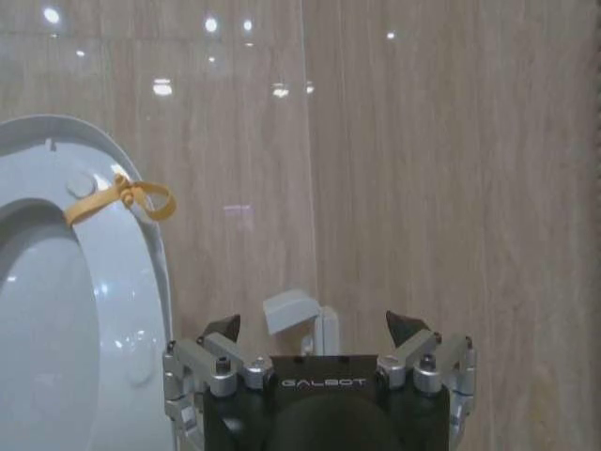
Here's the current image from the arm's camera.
- the small wall fitting at (298, 315) or the spot at pixel (531, 253) nearer camera: The spot at pixel (531, 253)
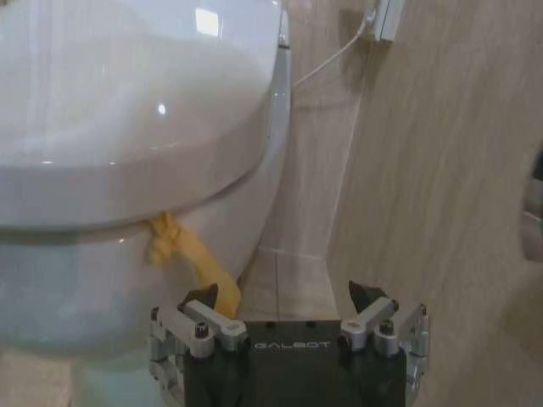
- the spot at pixel (384, 53) or the toilet bowl at (76, 287) nearer camera: The toilet bowl at (76, 287)
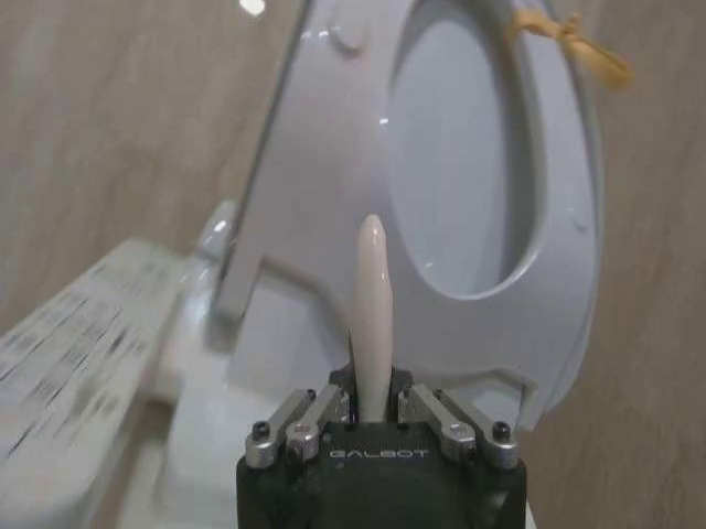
- the lid at (464, 165) or the spot at pixel (600, 331) nearer camera: The lid at (464, 165)
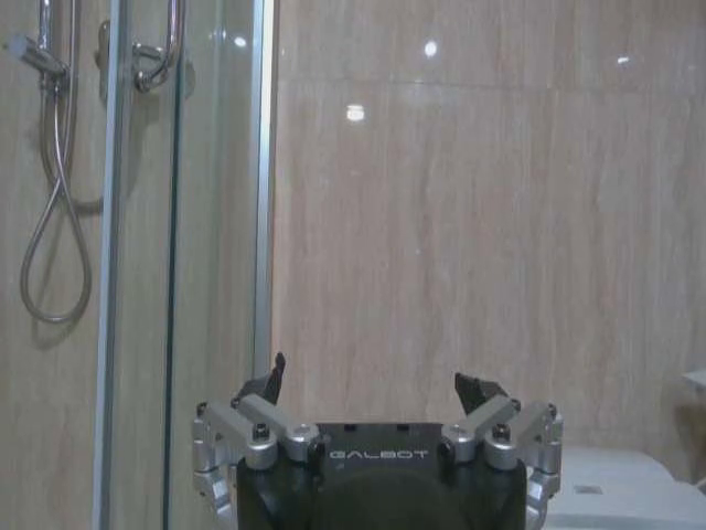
- the spot at pixel (588, 246) or the spot at pixel (161, 192) nearer camera: The spot at pixel (161, 192)
